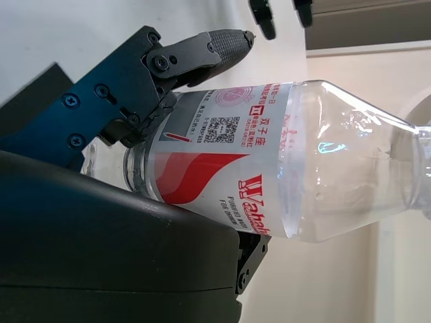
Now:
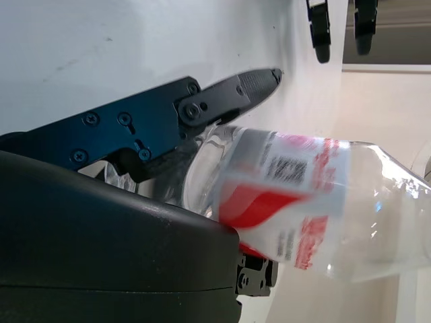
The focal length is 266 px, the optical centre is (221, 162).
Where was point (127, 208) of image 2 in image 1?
on the gripper
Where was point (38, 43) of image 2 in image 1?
out of view
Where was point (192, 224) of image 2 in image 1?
on the gripper
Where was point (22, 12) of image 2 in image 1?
out of view
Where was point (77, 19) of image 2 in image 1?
out of view
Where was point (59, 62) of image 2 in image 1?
out of view
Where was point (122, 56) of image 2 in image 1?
out of view
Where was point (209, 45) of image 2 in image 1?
[114, 15]
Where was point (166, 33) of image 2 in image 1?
out of view
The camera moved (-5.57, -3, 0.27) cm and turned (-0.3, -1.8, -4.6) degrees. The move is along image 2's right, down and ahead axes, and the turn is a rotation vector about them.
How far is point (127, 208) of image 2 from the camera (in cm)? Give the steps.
Same point in image 1: it moves with the camera, so can't triangulate
Estimated depth ≈ 6.0 cm
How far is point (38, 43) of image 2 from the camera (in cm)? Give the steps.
Same point in image 1: out of view, so can't triangulate
Estimated depth ≈ 10.1 cm
